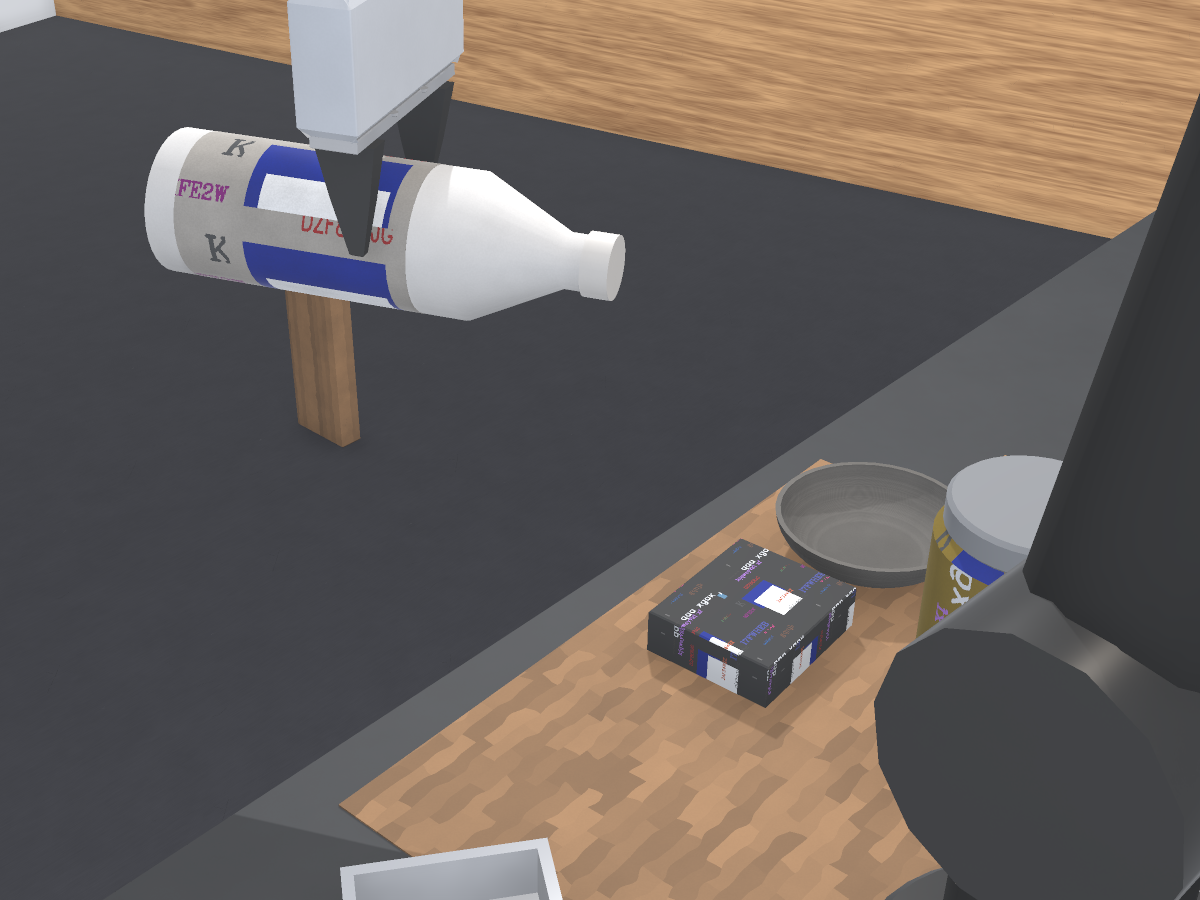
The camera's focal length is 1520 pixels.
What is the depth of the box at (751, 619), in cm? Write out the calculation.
Real span ≈ 8.1 cm
Edges: (682, 585), (821, 653)
Span in pixels = sqrt((821 - 682)^2 + (653 - 585)^2) = 155 px
Distance = focal length * real span / span in pixels = 1520 * 8.1 / 155 = 79.4 cm
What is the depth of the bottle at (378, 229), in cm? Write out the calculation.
Real span ≈ 22.3 cm
Edges: (146, 190), (623, 270)
Span in pixels = sqrt((623 - 146)^2 + (270 - 190)^2) = 484 px
Distance = focal length * real span / span in pixels = 1520 * 22.3 / 484 = 70.0 cm
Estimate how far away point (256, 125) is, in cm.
376.8
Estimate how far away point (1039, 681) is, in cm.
44.7
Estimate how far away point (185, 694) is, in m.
1.946
